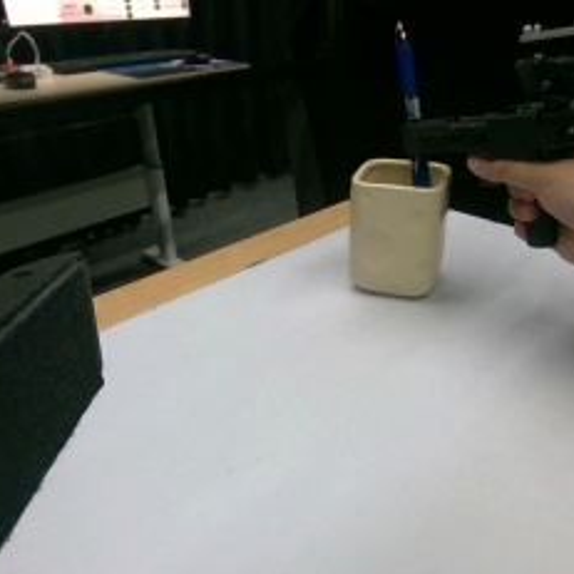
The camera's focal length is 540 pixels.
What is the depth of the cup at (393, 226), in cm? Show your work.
Physical size ≈ 7.9 cm
Opposite edges: (352, 222), (444, 232)
Size in pixels = √((444 − 352)² + (232 − 222)²) = 93 px
Distance from the camera = focal length × physical size / size in pixels = 540 × 7.9 / 93 = 45.9 cm
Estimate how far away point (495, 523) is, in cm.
28.8
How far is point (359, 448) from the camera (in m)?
0.339
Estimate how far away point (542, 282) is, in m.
0.518
